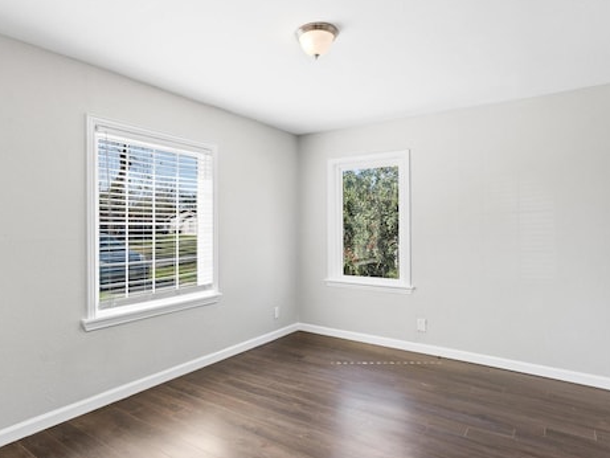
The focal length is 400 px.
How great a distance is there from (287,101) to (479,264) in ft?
7.98

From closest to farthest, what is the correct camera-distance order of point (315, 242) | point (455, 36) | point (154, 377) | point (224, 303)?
point (455, 36) → point (154, 377) → point (224, 303) → point (315, 242)

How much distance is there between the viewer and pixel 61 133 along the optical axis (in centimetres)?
270

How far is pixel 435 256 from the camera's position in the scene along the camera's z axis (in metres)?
4.31

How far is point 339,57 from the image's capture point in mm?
2886

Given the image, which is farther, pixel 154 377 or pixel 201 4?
pixel 154 377

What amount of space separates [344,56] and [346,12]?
577mm

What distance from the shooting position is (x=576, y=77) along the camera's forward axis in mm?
3371

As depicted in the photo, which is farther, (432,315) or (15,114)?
(432,315)

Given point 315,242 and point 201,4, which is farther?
point 315,242

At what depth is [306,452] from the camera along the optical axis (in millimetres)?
2406

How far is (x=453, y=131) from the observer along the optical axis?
13.8 ft

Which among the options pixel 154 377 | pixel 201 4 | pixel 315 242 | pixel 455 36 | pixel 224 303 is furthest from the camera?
pixel 315 242

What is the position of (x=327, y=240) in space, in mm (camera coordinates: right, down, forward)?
(264, 138, 5006)

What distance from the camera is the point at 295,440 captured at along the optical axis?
2.54 m

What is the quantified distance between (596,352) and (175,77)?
4139mm

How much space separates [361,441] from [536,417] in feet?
4.35

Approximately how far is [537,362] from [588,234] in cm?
120

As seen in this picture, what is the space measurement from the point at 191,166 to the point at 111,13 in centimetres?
169

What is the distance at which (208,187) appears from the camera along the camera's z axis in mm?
3956

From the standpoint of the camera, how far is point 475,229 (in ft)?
13.4

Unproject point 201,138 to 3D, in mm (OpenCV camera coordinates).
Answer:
(-996, -869, 3822)

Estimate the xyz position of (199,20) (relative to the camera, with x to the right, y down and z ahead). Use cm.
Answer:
(-62, -121, 232)
